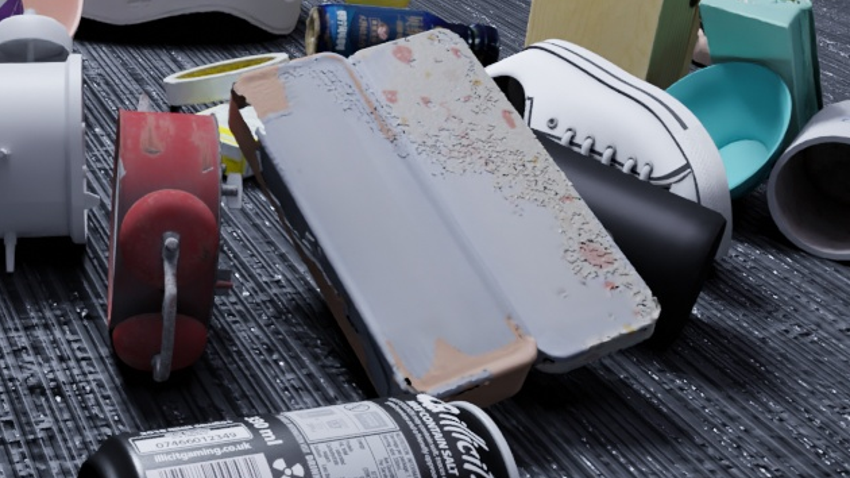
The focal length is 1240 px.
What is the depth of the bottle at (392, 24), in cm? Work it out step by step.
Edge pixels: (305, 27), (498, 40)
Actual size parallel to the image plane ~ 16.2 cm
Size in pixels = sqrt((498 - 305)**2 + (40 - 27)**2) = 193 px
Distance from the camera = focal length * actual size / size in pixels = 1240 * 16.2 / 193 = 104.1 cm
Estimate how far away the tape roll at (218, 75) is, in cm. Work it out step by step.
Edge pixels: (163, 86), (290, 58)
Actual size parallel to the image plane ~ 9.6 cm
Size in pixels = sqrt((290 - 163)**2 + (86 - 58)**2) = 130 px
Distance from the camera = focal length * actual size / size in pixels = 1240 * 9.6 / 130 = 91.6 cm
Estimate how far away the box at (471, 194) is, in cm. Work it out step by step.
Edge pixels: (316, 55), (515, 393)
Actual size parallel to the image plane ~ 20.3 cm
Size in pixels = sqrt((515 - 316)**2 + (393 - 55)**2) = 392 px
Distance from the camera = focal length * actual size / size in pixels = 1240 * 20.3 / 392 = 64.2 cm
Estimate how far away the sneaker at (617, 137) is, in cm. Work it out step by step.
Edge pixels: (492, 64), (733, 227)
Actual size parallel to the image plane ~ 19.4 cm
Size in pixels = sqrt((733 - 492)**2 + (227 - 64)**2) = 291 px
Distance from the camera = focal length * actual size / size in pixels = 1240 * 19.4 / 291 = 82.7 cm
